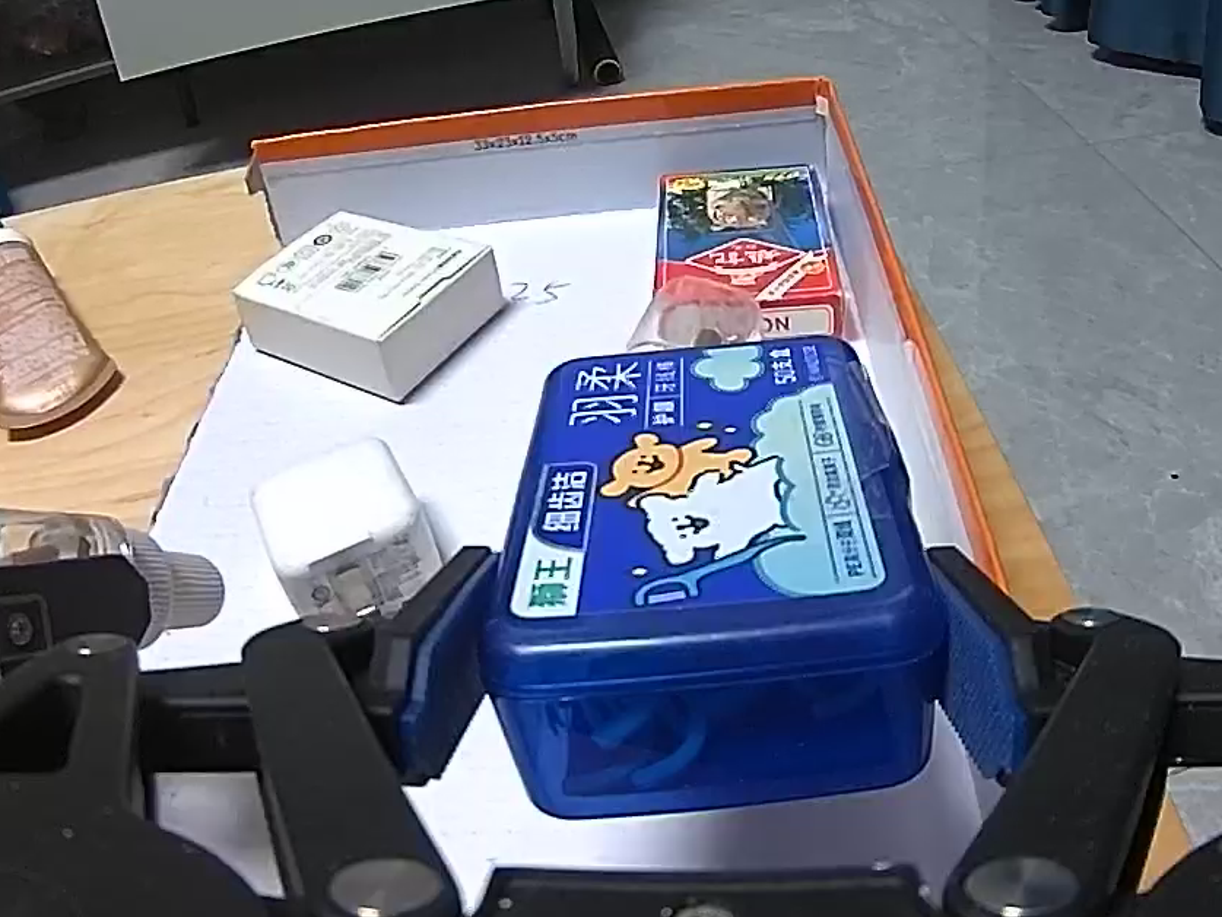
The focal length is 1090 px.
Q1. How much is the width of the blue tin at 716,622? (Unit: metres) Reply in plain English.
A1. Edge to edge, the blue tin at 716,622 spans 0.051 metres.

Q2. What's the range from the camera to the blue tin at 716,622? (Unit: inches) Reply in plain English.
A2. The camera sees the blue tin at 716,622 at a depth of 4.6 inches.

